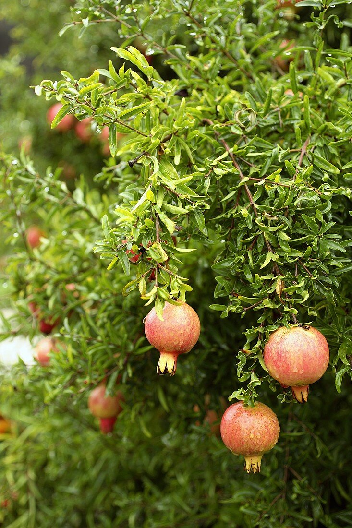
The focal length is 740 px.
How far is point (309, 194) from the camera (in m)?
0.98
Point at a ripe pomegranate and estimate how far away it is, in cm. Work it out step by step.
Location: (297, 358)
Opposite edges: (293, 326), (302, 402)
Apparent span = sqrt((302 - 293)^2 + (402 - 326)^2) = 77 px
Real span ≈ 9.5 cm
Distance = focal length * real span / apparent span = 740 * 9.5 / 77 = 91.3 cm
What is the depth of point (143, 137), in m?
1.03
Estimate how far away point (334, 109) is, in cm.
118.7
